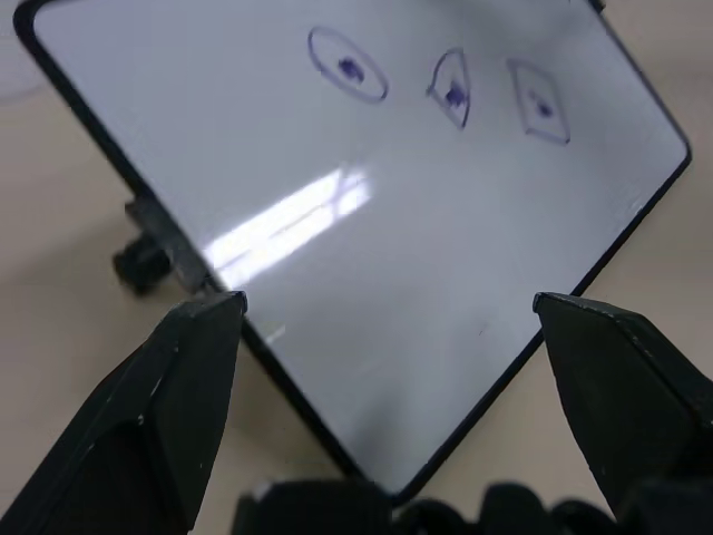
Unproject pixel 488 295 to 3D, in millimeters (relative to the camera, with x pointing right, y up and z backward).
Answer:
(52, -10, -174)

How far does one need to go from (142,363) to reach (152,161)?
89 mm

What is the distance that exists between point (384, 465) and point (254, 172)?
10.6 cm

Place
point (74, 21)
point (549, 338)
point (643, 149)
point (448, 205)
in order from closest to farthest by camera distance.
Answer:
1. point (549, 338)
2. point (74, 21)
3. point (448, 205)
4. point (643, 149)

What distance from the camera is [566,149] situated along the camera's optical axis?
21.7 centimetres

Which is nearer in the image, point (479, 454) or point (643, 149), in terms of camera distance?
point (479, 454)

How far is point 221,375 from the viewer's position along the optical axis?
9.0cm

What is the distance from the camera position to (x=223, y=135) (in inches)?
5.76

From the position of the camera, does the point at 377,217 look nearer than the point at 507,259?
Yes

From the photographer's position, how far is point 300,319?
0.14m

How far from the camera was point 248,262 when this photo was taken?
0.14m

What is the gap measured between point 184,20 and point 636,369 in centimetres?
16.7

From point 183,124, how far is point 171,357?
0.326 feet

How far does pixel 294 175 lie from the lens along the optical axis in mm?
154

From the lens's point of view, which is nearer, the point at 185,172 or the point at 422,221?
the point at 185,172

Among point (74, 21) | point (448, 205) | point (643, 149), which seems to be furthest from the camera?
point (643, 149)

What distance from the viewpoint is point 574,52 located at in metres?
0.24

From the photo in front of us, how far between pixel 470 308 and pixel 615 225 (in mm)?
104

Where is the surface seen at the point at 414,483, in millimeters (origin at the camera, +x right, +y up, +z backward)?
(19, -71, -145)

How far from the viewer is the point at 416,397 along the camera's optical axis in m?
0.15

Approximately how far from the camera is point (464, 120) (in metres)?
0.19

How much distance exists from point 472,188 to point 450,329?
0.06m

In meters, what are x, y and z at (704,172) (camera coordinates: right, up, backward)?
(0.209, 0.059, -0.260)
